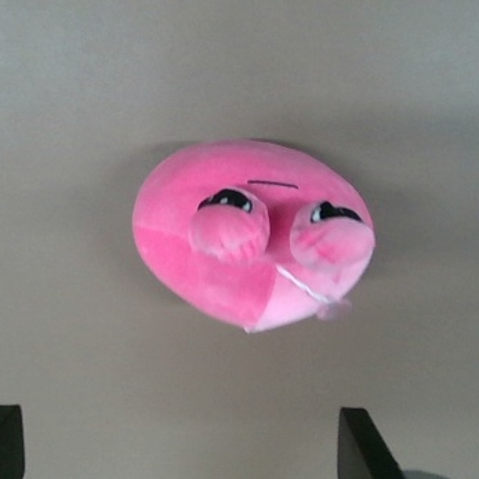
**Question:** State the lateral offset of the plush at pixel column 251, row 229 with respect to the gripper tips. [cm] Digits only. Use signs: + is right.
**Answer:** +3

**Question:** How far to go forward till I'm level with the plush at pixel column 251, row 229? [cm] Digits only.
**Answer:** 15

